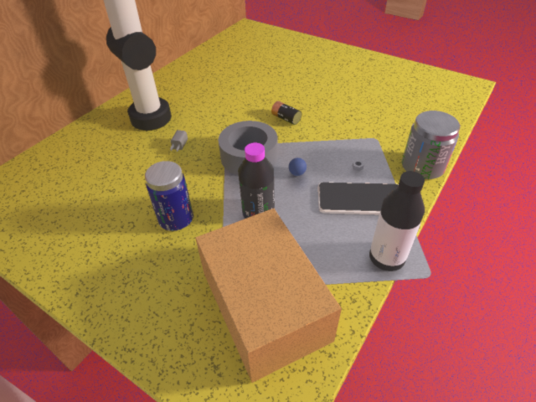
farther target (the phone at 353,197, the bottle at 398,223)	phone
range to the point at 499,56 (centimetres)	258.1
depth to the point at 290,93 (centimetres)	97.4
measured depth of the battery at 286,112 (centimetres)	87.0
camera depth of the point at 177,190 (centimetres)	62.0
farthest of the point at 334,329 and the point at 90,391	point at 90,391
point-to-point distance the point at 334,329–the point at 177,190 (centimetres)	30.8
